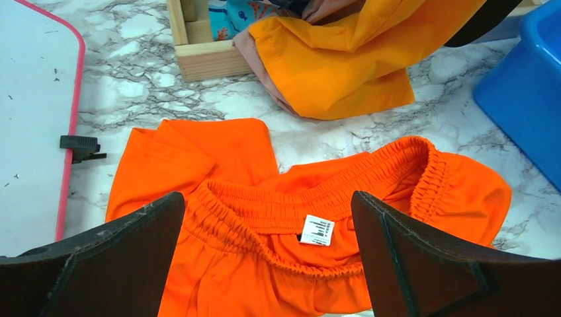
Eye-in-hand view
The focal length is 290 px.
[INFO] the blue bin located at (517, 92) side relative to gripper (left/right): Right
[INFO] the pink-edged whiteboard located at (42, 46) distance (gripper tips): 31.5cm
[INFO] L/R of the small black clip w.r.t. gripper: Left
